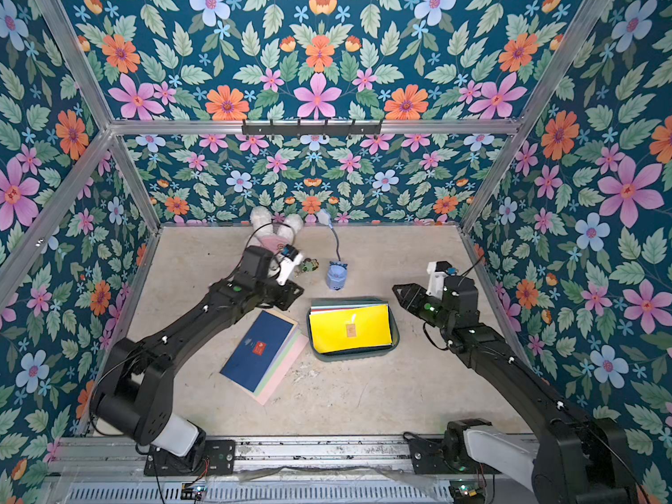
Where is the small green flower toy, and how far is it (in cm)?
(310, 265), 108.6 cm
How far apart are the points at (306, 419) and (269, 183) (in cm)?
73.8
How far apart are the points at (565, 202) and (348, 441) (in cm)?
80.1
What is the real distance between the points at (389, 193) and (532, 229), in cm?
43.7
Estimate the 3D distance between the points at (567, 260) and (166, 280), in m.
1.14
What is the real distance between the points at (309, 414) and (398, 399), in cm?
23.3
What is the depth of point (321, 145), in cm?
101.8
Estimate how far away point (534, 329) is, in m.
0.94
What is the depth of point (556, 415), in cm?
44.1
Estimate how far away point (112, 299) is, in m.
1.00
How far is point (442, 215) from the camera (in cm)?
123.6
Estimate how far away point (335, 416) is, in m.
0.82
